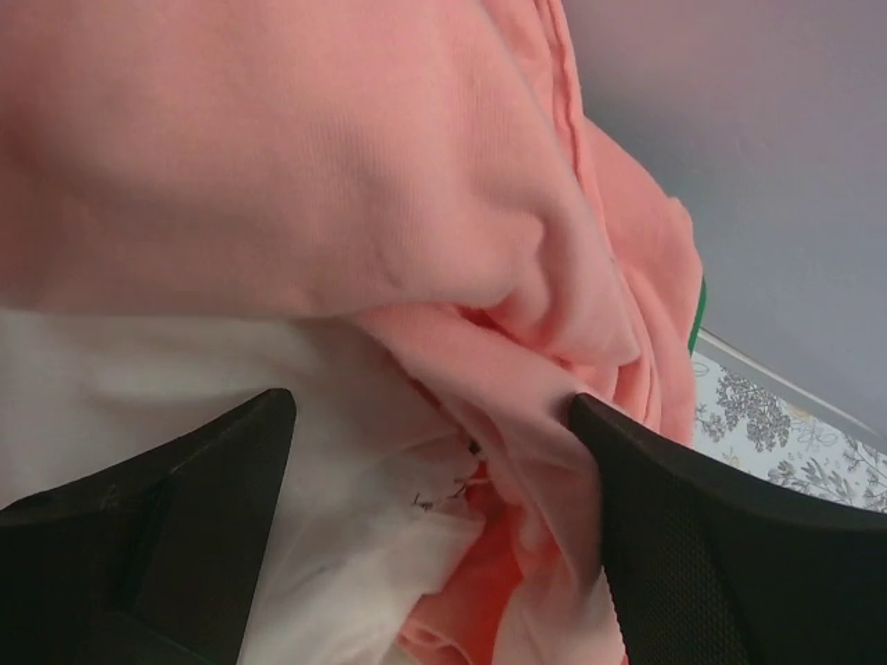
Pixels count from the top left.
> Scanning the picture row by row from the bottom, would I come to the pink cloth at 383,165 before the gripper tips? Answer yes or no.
no
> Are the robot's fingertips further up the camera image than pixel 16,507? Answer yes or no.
yes
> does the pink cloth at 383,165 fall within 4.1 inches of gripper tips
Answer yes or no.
yes
